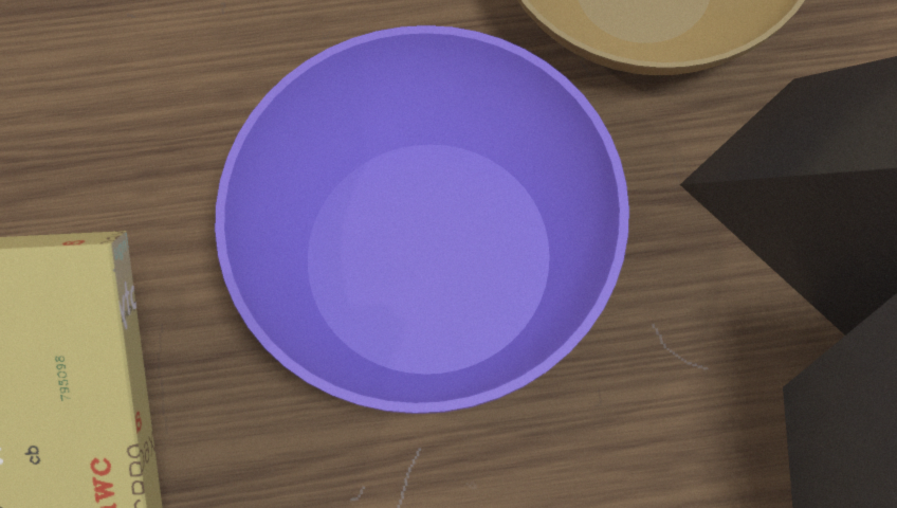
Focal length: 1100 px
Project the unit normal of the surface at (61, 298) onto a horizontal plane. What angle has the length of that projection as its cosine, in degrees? 56
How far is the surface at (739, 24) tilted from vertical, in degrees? 44
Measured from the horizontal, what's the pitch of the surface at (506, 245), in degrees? 0
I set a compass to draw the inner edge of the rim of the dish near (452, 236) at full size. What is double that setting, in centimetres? 8.8
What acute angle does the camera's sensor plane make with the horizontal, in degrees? 19
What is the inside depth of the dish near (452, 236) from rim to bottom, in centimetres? 3.3
